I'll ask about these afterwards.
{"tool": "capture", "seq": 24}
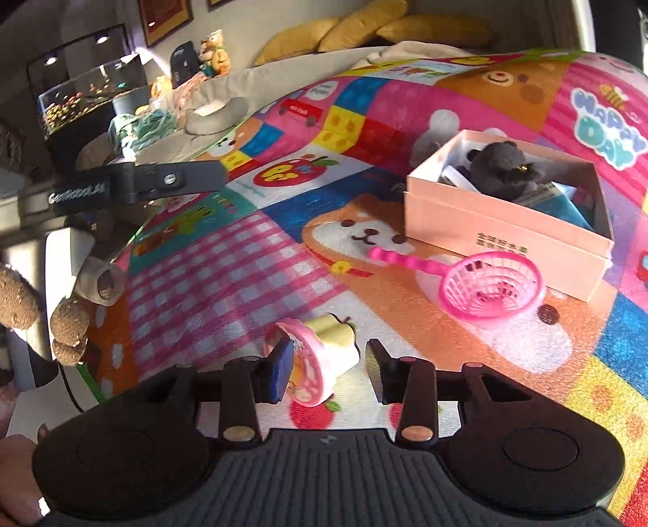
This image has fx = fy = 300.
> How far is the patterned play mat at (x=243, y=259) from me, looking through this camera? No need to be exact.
0.31 m
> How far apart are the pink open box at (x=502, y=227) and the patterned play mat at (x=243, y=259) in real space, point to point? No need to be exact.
0.25 m
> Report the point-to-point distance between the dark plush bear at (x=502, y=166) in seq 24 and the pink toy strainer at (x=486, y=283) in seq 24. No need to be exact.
0.13 m
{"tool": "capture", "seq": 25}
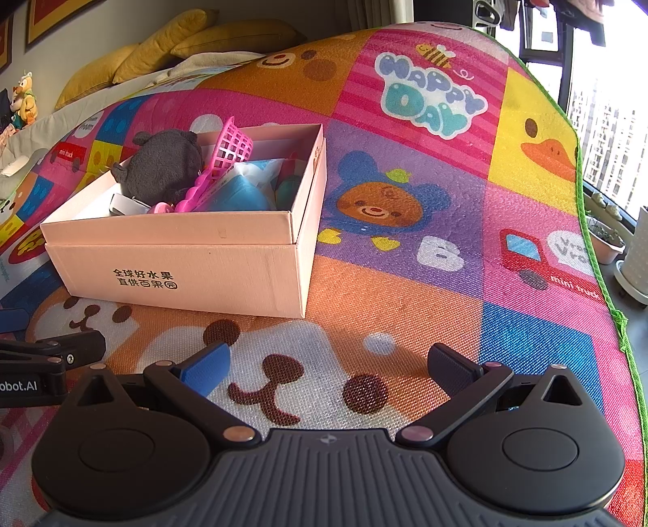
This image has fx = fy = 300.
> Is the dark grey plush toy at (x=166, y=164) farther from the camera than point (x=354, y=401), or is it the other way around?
The dark grey plush toy at (x=166, y=164)
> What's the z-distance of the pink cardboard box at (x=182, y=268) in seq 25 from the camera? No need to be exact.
0.15 m
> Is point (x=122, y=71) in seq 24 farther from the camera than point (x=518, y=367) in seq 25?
Yes
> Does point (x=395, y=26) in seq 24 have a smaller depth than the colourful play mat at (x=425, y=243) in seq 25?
No
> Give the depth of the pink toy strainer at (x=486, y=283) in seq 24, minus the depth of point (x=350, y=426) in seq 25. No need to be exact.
0.11 m
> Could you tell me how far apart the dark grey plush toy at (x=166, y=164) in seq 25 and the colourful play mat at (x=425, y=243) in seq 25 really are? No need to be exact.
0.23 m
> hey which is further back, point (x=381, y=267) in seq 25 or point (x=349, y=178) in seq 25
Point (x=349, y=178) in seq 25
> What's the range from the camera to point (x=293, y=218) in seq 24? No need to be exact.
0.36 m
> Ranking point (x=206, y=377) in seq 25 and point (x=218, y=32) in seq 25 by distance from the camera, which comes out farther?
Point (x=218, y=32) in seq 25
